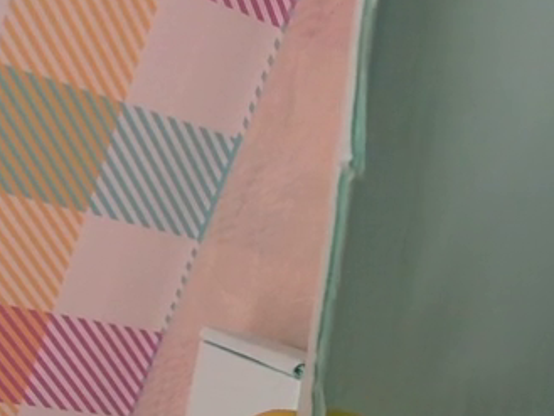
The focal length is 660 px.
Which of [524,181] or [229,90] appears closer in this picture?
[524,181]

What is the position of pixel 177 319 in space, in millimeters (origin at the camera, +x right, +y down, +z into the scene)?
(-72, 81, 489)

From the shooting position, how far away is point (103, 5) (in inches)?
17.19

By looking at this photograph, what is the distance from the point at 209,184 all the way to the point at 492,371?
405mm

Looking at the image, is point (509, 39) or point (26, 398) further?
point (26, 398)

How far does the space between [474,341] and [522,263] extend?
0.71 inches

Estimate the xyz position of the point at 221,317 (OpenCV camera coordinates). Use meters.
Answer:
(-0.035, 0.069, 0.420)

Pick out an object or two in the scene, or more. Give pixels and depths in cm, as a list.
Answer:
- plaid wall (26, 130): 45.4 cm
- counter (261, 250): 39.2 cm

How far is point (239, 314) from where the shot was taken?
39.8 cm

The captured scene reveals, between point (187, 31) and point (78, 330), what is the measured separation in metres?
0.248

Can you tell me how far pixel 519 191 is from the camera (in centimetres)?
12.1

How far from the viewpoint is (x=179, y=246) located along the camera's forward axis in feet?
1.718

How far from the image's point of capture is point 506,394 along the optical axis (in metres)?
0.120

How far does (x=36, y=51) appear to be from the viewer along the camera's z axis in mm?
436

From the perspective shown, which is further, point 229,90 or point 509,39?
point 229,90

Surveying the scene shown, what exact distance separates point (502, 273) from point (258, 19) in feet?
1.259

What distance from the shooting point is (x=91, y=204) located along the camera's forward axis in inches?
19.24

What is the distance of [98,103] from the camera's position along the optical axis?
0.461 m
